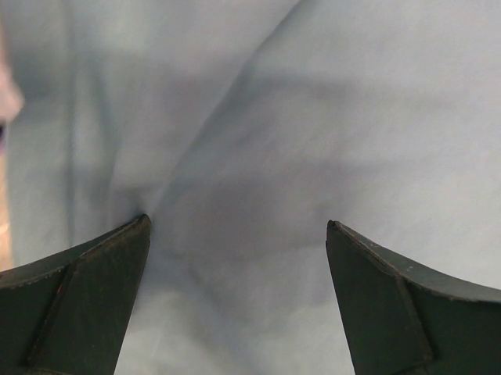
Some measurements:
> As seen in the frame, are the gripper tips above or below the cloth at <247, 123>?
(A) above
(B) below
(B)
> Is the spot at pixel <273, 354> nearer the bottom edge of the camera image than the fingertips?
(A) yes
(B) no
(A)
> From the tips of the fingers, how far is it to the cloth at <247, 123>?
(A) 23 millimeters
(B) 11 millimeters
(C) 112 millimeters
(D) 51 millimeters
(D)
